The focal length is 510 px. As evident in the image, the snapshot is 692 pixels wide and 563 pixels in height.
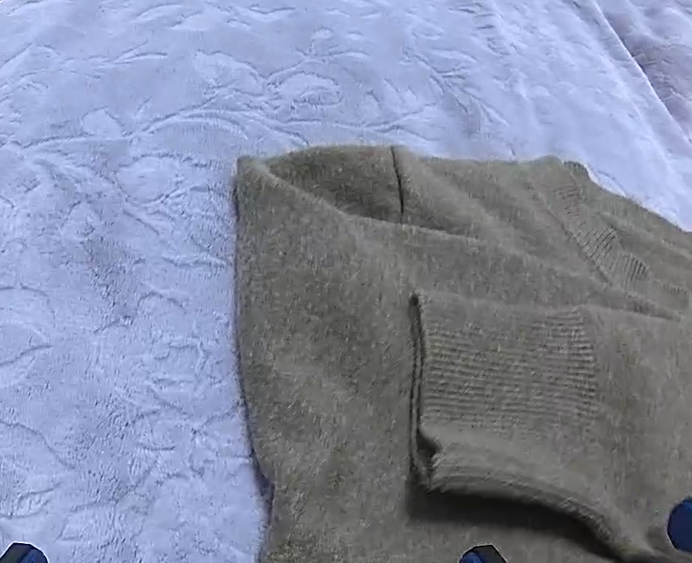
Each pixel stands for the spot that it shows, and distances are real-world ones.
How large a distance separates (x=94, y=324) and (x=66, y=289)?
20mm

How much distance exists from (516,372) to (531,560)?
0.07 metres

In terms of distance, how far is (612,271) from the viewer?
242 mm

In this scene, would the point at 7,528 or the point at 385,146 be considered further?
the point at 385,146

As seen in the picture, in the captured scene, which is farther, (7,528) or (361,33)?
(361,33)

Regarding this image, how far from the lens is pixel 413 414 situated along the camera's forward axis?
0.17 m

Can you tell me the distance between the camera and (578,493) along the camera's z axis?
16.6 centimetres

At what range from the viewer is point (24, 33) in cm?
26.3

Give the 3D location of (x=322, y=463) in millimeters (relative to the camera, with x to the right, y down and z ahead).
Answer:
(-6, 56, 150)

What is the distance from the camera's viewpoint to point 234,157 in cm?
22.3

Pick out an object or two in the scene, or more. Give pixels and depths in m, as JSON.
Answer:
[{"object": "brown sweater", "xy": [538, 419], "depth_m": 0.181}]

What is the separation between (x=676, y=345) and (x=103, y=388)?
0.27 m

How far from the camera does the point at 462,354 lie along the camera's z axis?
18.8 cm

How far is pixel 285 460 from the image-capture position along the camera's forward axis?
149 millimetres

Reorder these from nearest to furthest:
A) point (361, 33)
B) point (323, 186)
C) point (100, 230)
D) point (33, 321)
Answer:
1. point (33, 321)
2. point (100, 230)
3. point (323, 186)
4. point (361, 33)

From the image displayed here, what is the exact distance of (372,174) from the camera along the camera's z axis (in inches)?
8.98

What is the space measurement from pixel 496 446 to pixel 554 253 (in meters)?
0.11

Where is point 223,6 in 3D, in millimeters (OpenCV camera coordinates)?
(-72, -192, 309)
